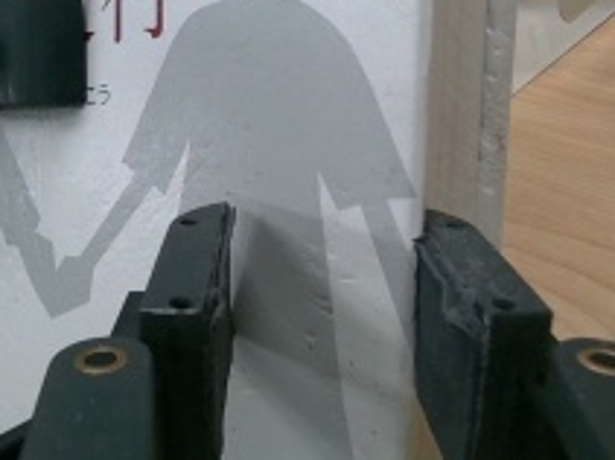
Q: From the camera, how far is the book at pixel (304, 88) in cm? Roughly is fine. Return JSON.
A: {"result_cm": 9}
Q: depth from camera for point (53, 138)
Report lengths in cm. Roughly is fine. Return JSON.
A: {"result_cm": 13}
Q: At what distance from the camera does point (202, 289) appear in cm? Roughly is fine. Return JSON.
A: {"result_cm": 7}
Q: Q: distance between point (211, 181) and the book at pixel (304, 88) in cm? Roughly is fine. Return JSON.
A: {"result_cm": 2}
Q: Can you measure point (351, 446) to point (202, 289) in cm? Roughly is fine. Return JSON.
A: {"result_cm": 3}
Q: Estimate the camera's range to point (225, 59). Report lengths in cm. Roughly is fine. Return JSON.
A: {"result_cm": 10}
